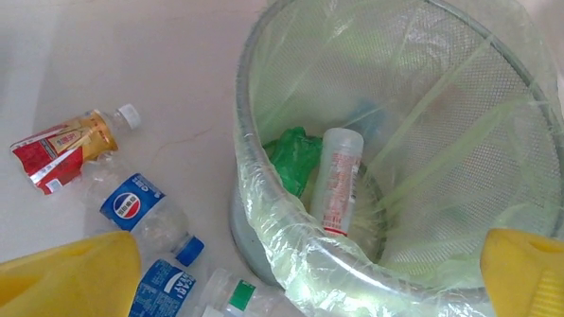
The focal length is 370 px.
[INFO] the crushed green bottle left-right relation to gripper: Left
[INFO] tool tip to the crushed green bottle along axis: 34.1cm
